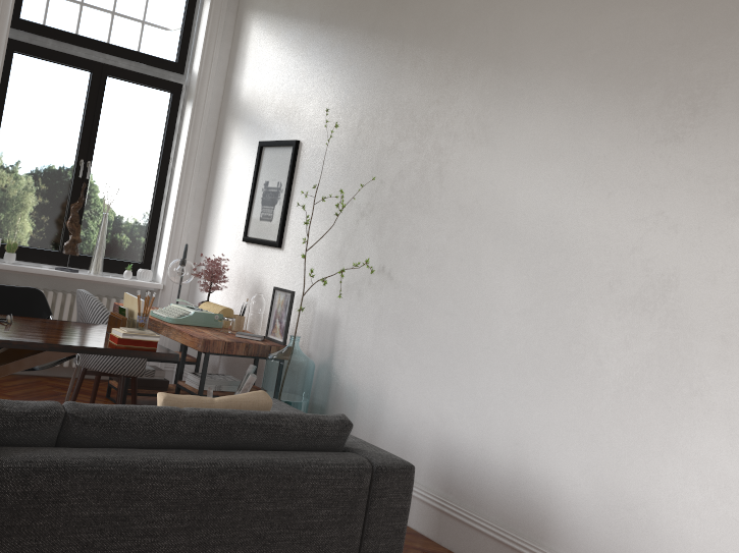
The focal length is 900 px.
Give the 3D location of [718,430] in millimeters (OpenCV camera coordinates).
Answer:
(1369, 605, 3487)

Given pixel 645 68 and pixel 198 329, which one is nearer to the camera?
pixel 645 68

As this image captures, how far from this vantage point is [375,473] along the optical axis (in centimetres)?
348

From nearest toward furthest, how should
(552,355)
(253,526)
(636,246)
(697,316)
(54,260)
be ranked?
1. (253,526)
2. (697,316)
3. (636,246)
4. (552,355)
5. (54,260)

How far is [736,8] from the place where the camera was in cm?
366

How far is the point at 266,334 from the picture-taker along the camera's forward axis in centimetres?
635

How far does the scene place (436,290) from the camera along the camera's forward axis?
511 centimetres

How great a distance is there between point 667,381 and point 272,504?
169 cm

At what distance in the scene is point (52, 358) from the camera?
4816 millimetres

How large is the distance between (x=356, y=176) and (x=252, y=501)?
3165 millimetres

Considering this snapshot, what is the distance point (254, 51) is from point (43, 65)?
1.70 metres

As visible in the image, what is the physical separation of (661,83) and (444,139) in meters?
1.56

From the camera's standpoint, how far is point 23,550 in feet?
9.23

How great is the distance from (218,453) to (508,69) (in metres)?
2.70

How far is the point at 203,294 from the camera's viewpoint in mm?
7829

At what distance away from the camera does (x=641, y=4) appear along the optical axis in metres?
4.10

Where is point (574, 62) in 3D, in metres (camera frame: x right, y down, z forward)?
(1.02, -1.06, 4.42)

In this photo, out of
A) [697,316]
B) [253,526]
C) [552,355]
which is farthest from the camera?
[552,355]

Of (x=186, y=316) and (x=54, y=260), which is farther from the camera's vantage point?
(x=54, y=260)

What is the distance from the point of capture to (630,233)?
3.98m

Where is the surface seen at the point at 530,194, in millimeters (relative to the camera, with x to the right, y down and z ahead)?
(822, -421, 4563)

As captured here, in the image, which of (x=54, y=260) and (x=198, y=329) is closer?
(x=198, y=329)

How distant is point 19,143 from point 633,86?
5.29 meters
